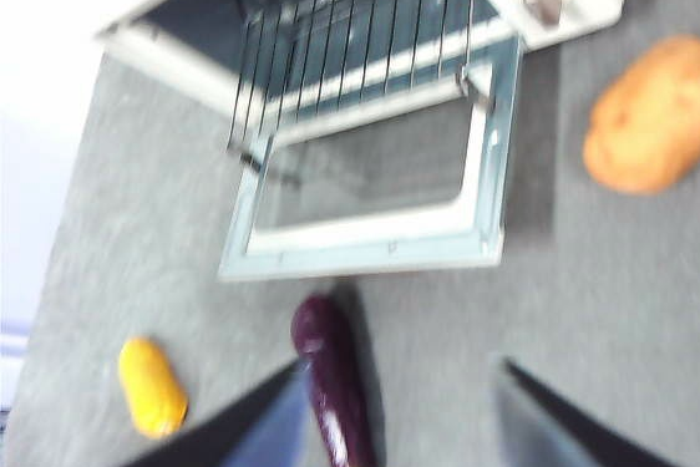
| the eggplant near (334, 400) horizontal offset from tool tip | 2.2 inches to the left |
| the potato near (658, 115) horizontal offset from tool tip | 5.3 inches to the right |
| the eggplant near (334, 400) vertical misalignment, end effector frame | 7.0 inches down |
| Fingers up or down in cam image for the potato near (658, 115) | up |
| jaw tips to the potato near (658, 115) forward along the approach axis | 7.8 inches |
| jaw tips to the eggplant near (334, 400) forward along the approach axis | 9.4 inches |
